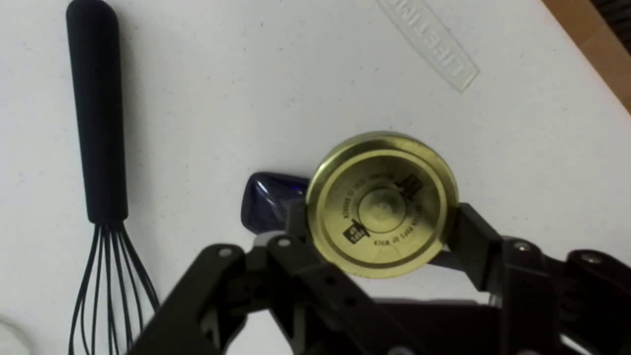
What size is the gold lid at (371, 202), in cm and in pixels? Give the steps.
Actual size ≈ 6.6 cm
Opposite edges: (308, 188), (453, 222)
Size in pixels = √((453 - 308)² + (222 - 188)²) = 149 px
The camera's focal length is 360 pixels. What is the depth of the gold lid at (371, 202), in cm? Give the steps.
Depth = focal length · actual size / size in pixels = 360 · 6.6 / 149 = 15.9 cm
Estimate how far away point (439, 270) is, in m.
0.24
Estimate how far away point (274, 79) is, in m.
0.21
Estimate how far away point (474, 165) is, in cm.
21.8
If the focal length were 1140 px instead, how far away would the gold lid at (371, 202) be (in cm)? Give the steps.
Depth = focal length · actual size / size in pixels = 1140 · 6.6 / 149 = 50.5 cm
